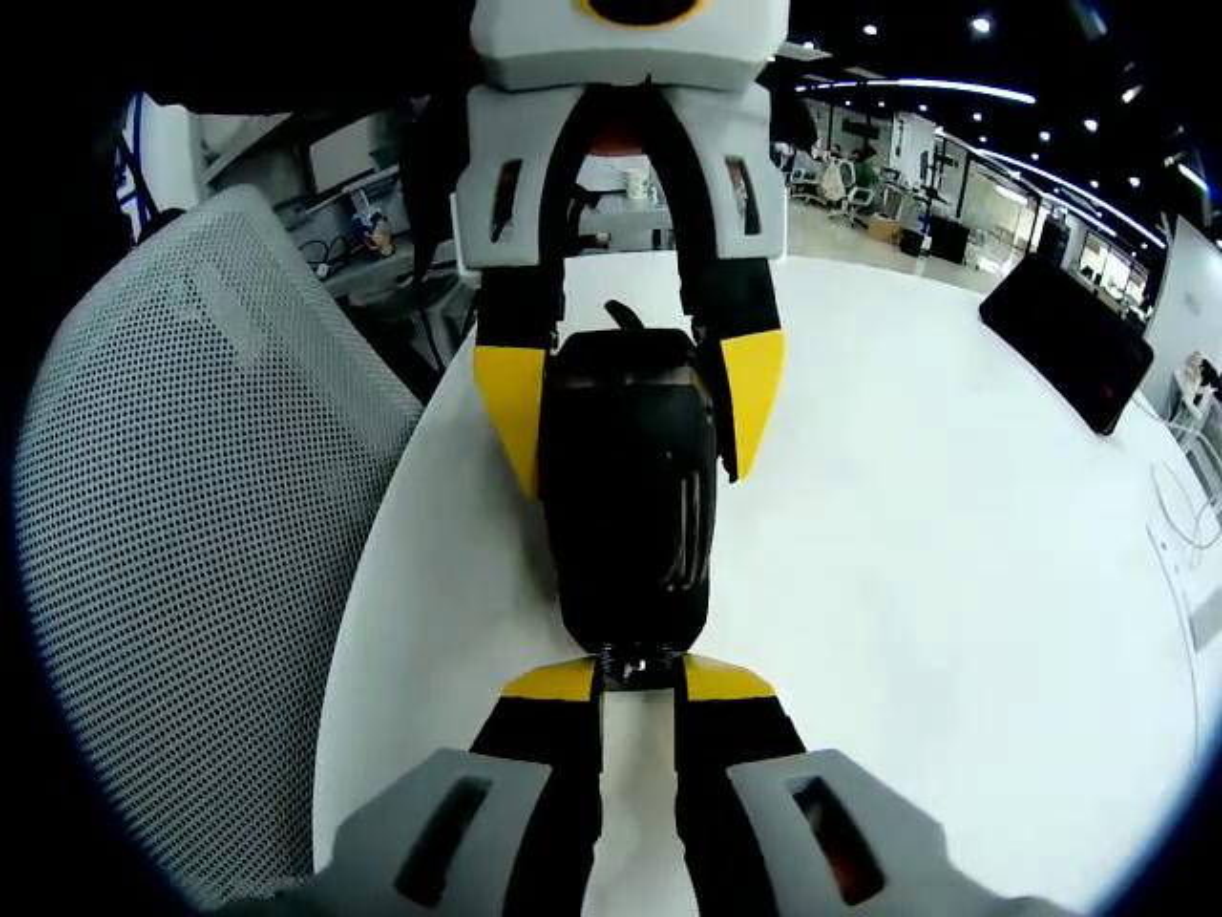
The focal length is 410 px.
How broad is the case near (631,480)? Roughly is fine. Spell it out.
Four centimetres.

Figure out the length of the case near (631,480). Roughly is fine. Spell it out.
Nine centimetres.

